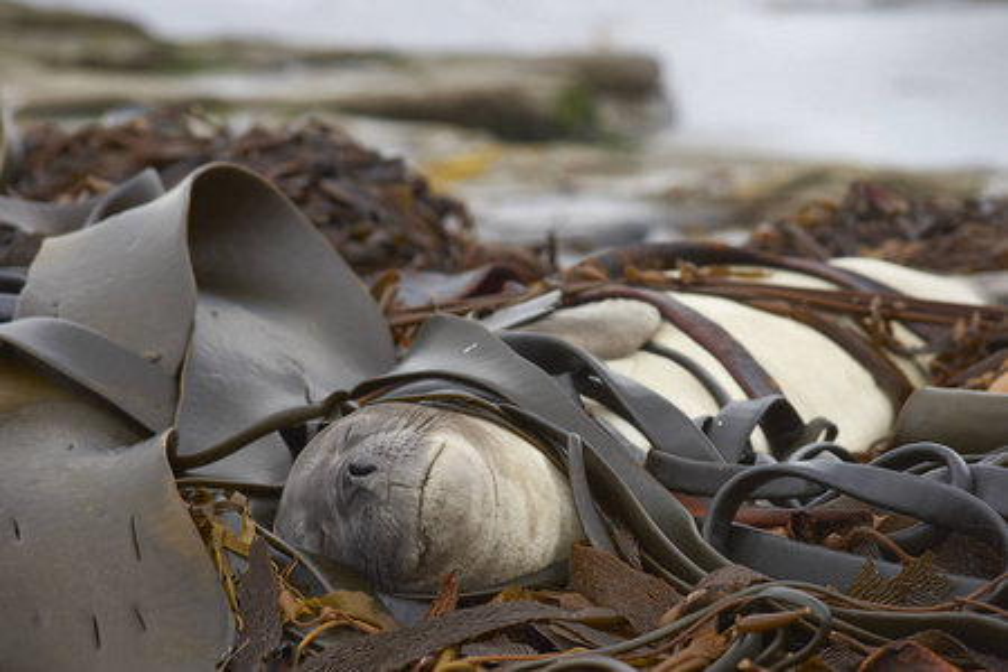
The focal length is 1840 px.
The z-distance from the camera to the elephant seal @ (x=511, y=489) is 249 cm.
